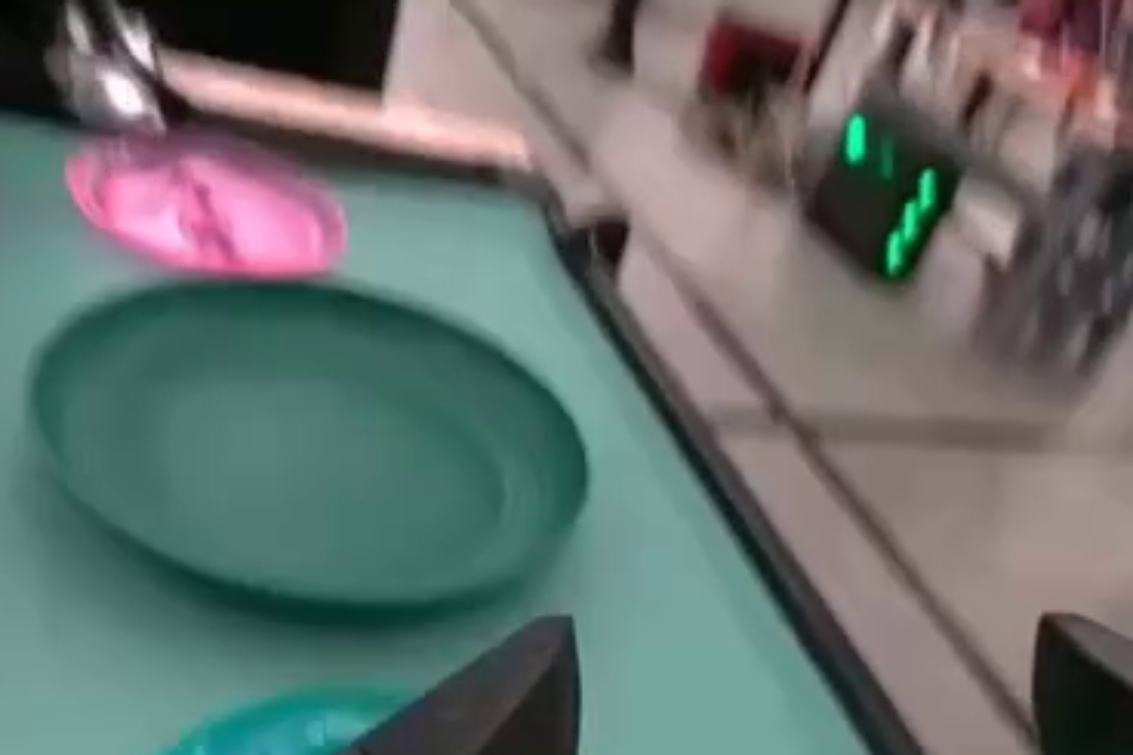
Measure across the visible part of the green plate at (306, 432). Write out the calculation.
Actual size ≈ 24.4 cm
Edge pixels: (31, 388), (581, 510)
Size in the image = √((581 - 31)² + (510 - 388)²) = 563 px
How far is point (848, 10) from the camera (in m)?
4.226
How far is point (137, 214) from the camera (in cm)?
60.1
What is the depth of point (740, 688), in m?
0.497
